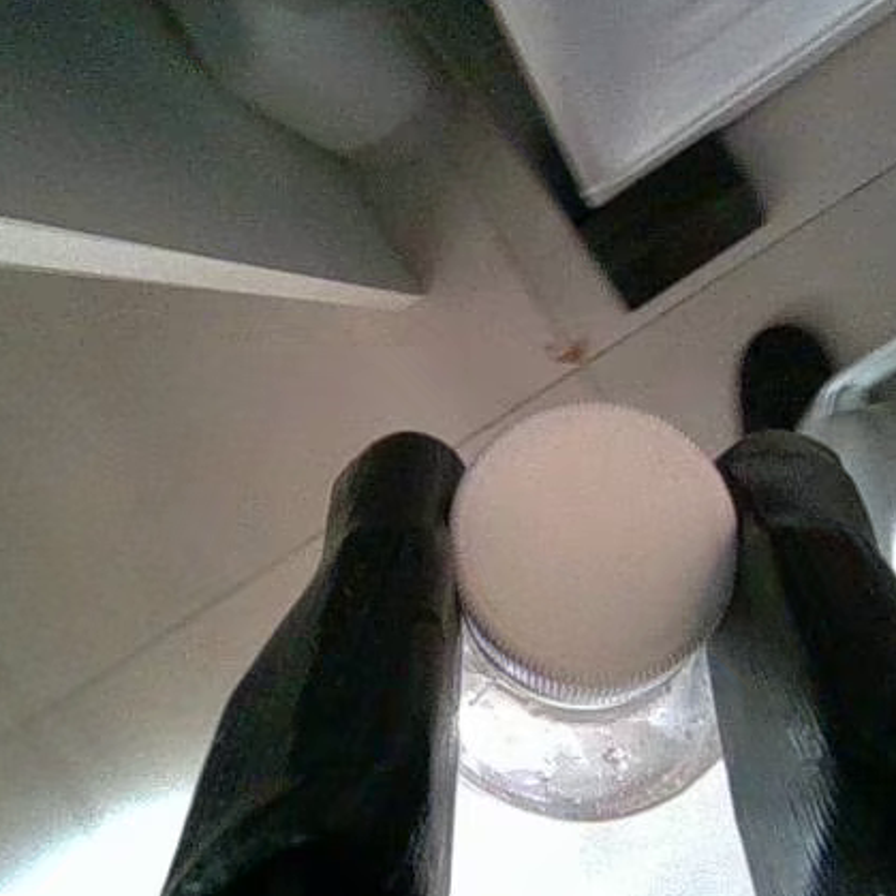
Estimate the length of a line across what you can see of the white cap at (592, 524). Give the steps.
Physical size ~ 2.8 cm
Opposite edges: (570, 406), (623, 692)
Size in pixels = sqrt((623 - 570)**2 + (692 - 406)**2) = 291 px
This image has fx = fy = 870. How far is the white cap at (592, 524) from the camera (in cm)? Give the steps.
Depth = focal length * physical size / size in pixels = 870 * 2.8 / 291 = 8.4 cm
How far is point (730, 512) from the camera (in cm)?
8.4
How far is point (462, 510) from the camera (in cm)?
8.4
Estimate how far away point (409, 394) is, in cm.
65.1
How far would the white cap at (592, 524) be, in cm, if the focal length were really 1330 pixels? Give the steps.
Depth = focal length * physical size / size in pixels = 1330 * 2.8 / 291 = 12.8 cm
